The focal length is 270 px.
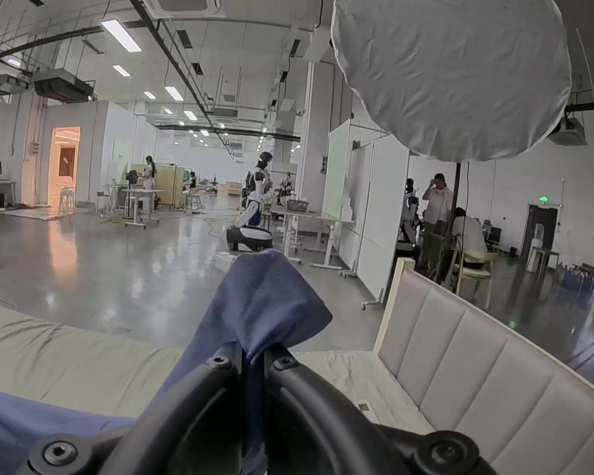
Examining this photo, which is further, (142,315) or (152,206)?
(152,206)

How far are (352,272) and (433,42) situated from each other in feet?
10.229

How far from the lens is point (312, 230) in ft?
18.495

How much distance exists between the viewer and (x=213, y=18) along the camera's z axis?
15.122ft

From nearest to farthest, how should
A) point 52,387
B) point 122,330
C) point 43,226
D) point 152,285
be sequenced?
point 52,387 < point 122,330 < point 152,285 < point 43,226

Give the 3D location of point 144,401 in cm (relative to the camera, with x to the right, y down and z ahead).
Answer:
(-39.3, 45.2, 54.6)

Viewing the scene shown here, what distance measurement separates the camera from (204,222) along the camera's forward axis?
5.891 meters

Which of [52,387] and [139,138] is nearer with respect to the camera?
[52,387]

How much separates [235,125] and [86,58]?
4.689 metres

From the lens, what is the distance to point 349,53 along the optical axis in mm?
788

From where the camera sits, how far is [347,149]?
3.666m

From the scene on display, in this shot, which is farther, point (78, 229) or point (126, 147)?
point (126, 147)

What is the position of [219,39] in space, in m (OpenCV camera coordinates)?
(-1.763, -5.042, 5.304)

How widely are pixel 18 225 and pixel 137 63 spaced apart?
5.093 metres

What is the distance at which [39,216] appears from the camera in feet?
12.729

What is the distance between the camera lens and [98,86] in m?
5.133

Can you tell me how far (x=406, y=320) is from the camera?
84.5 centimetres

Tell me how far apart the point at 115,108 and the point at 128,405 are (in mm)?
7592

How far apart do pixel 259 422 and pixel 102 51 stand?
8265 millimetres

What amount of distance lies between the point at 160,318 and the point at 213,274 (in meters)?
1.181

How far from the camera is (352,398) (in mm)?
722

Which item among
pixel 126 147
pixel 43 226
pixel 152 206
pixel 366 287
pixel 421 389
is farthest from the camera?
pixel 126 147

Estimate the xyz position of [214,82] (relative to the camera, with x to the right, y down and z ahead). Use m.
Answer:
(-2.306, -4.630, 6.745)
